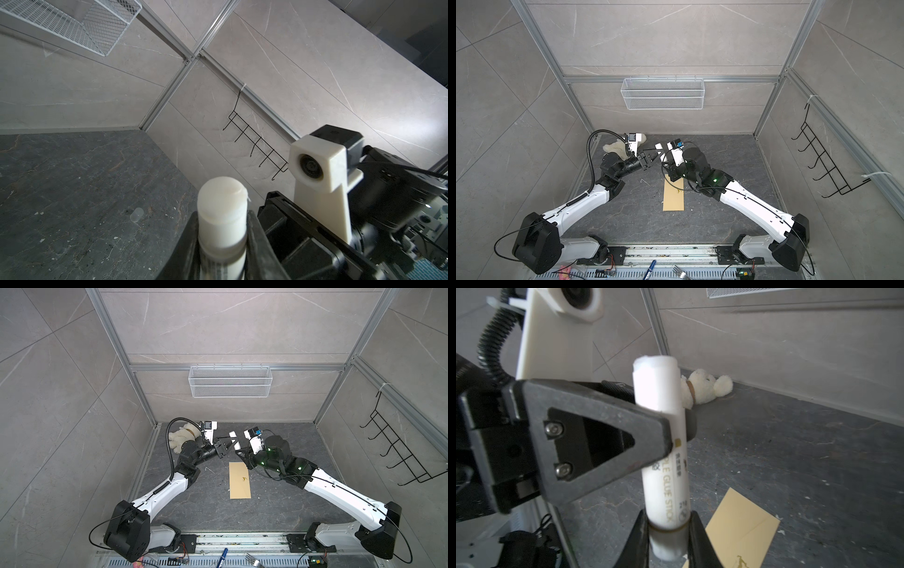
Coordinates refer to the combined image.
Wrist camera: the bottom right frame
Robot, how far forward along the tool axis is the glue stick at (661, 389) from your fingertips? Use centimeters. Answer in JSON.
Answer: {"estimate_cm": 0.7}
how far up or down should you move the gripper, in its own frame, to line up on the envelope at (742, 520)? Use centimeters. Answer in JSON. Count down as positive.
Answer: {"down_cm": 23.1}
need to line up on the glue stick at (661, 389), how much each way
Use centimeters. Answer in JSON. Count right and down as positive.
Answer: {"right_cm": -0.3, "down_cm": -7.0}
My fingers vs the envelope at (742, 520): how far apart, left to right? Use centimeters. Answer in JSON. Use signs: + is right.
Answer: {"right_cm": 15.9}
